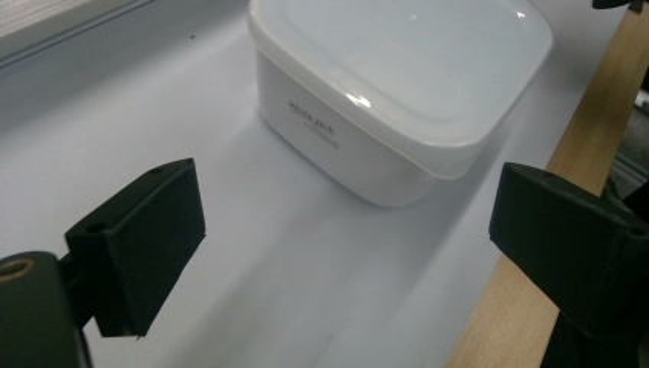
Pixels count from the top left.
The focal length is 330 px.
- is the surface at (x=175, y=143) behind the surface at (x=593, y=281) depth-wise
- yep
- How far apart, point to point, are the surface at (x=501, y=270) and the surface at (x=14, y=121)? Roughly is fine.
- 26 centimetres
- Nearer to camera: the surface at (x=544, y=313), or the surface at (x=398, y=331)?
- the surface at (x=398, y=331)
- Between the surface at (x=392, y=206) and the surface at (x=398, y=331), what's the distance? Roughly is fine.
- 6 centimetres
